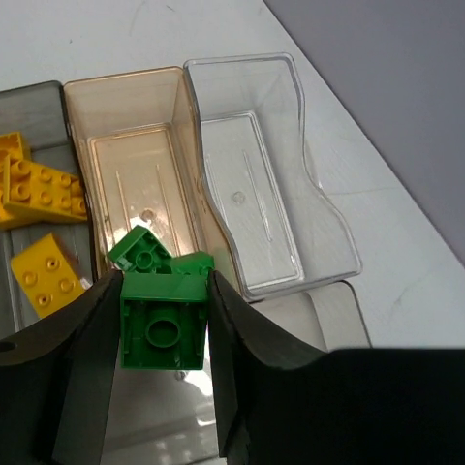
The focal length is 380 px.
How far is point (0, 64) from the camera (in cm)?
31.2
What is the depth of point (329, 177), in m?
0.316
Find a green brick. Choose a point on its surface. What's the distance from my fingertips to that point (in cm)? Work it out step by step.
Where the fingertips would meet: pixel (165, 280), depth ≈ 14.9 cm
Green brick: pixel (163, 305), depth ≈ 13.7 cm
Forward = object depth − fingertip depth = 13.7 − 14.9 = -1.2 cm
Right of the fingertips ≈ 0.0 cm
Down from the fingertips ≈ 0.8 cm
Distance = √(forward² + right² + down²) = √((-1.2)² + 0.0² + 0.8²) = 1.4 cm
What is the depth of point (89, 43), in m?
0.324
